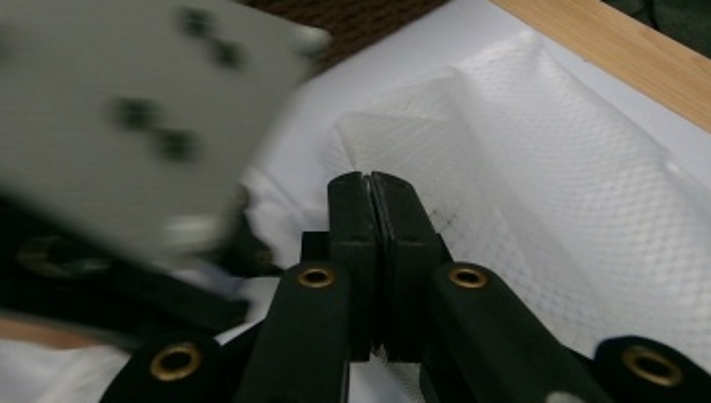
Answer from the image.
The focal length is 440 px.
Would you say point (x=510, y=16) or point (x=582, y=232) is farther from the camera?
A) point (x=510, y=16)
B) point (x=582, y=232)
A

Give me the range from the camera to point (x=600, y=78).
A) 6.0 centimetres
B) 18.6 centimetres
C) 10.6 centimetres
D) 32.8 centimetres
D

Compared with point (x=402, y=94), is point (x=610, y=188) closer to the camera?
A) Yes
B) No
A

